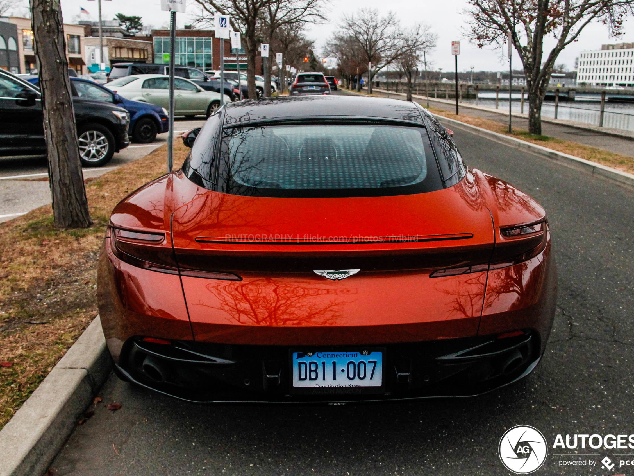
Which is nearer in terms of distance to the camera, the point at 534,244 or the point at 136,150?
the point at 534,244

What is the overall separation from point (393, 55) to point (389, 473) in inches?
2370

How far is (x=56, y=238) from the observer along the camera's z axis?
5.30m

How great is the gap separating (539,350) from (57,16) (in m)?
4.89

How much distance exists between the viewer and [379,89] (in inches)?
2525

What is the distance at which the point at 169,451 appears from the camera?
2.46 metres

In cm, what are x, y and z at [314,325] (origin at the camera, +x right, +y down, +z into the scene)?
(-1, 31, 208)

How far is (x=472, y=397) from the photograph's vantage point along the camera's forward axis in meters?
2.41

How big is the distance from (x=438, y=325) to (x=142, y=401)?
1610 millimetres

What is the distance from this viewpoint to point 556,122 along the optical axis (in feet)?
65.2

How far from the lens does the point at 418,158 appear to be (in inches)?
112

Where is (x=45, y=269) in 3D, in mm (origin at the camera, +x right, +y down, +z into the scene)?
(-2123, 246, 4533)

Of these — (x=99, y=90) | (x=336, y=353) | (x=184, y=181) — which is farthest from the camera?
(x=99, y=90)

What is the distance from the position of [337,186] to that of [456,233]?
600 millimetres

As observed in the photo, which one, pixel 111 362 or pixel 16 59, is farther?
pixel 16 59

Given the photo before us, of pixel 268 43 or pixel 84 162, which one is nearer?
pixel 84 162

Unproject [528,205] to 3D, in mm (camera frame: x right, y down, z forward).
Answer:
(1009, -156, 2748)

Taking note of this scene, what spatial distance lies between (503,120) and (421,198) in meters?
19.4

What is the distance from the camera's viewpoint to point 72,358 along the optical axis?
3.02 meters

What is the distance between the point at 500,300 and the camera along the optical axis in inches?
87.3

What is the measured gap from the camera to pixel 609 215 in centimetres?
673

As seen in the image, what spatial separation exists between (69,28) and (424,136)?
85839mm

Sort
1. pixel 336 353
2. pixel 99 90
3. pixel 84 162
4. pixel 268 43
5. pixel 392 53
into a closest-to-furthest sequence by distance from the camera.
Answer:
pixel 336 353 < pixel 84 162 < pixel 99 90 < pixel 268 43 < pixel 392 53
